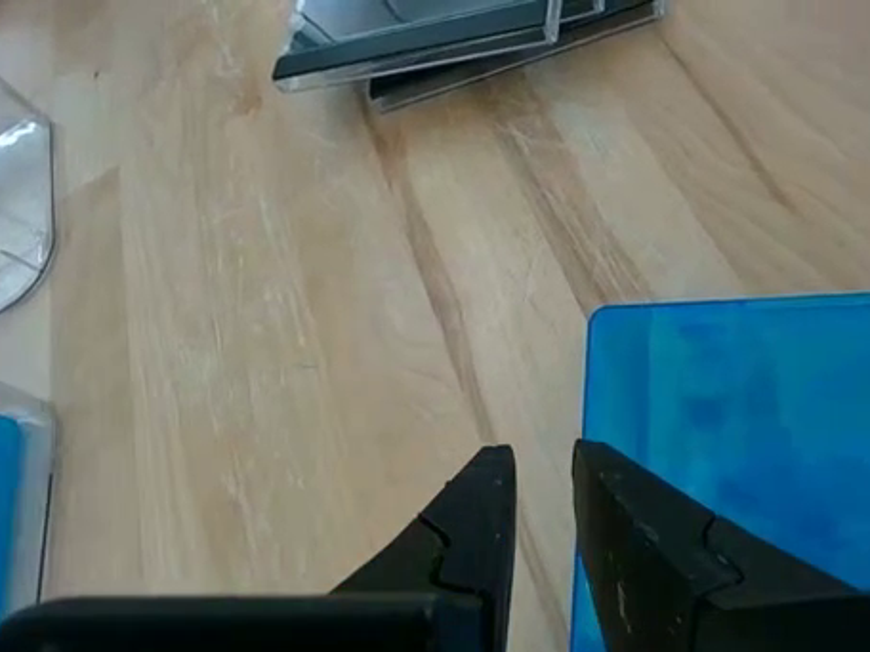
[INFO] the blue case at pixel (859,418) offset left or right: right 74mm
[INFO] gripper advance to level with the blue case at pixel (859,418): 27mm
